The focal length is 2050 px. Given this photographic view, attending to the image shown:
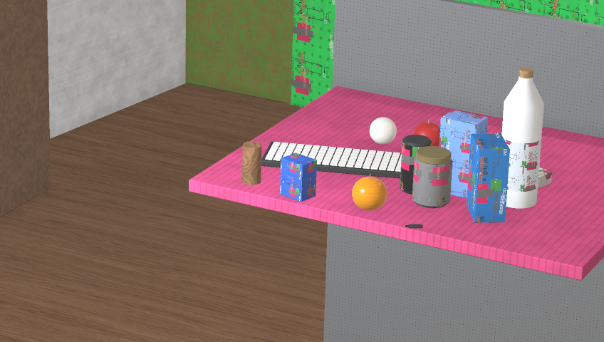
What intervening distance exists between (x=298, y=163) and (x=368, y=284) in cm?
97.4

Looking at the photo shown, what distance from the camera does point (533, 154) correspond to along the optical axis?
14.850ft

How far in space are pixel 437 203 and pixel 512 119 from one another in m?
0.249

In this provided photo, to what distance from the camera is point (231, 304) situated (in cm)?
608.1

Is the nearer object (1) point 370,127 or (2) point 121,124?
(1) point 370,127

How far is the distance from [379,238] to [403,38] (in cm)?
55.7

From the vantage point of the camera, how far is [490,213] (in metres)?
4.476

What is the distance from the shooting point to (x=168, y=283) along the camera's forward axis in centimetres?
620.3

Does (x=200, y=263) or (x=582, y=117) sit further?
(x=200, y=263)

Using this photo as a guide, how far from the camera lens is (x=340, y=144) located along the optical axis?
490.0cm

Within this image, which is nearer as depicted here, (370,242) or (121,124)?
(370,242)

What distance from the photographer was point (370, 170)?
4.716m

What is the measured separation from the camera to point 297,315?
237.23 inches

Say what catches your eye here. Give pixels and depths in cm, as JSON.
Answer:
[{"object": "box", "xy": [298, 177], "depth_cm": 455.0}]

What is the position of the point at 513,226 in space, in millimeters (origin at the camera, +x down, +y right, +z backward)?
(120, 461, -4471)

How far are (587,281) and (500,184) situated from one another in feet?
2.562

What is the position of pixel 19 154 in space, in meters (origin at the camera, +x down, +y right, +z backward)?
(-0.052, -0.916, -6.663)

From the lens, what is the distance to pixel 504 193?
14.641ft
